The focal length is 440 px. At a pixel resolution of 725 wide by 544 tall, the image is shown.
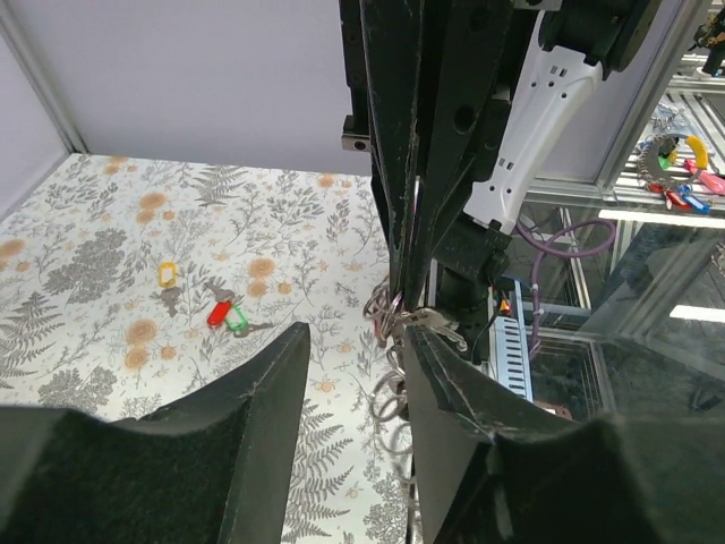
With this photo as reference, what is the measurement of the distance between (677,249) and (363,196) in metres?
0.509

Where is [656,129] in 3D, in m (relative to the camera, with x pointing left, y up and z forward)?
(-0.600, 0.305, 0.897)

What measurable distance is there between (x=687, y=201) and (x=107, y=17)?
1011 millimetres

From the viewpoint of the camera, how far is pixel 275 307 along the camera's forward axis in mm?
604

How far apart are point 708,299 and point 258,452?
0.740 m

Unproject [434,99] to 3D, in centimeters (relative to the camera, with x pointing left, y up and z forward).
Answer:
(-2.5, 6.5, 15.9)

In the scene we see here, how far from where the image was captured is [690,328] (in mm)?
584

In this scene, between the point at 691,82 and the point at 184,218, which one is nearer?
the point at 184,218

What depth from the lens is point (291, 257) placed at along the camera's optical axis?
2.188 ft

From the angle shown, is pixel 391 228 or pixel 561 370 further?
pixel 561 370

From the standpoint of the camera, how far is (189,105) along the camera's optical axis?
798 mm

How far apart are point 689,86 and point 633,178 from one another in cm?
43.9

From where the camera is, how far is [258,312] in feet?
1.967

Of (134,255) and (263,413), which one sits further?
(134,255)

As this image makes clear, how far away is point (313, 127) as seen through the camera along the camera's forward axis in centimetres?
79.4

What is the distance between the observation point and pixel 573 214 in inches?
29.40

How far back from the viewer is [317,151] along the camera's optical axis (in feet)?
2.716
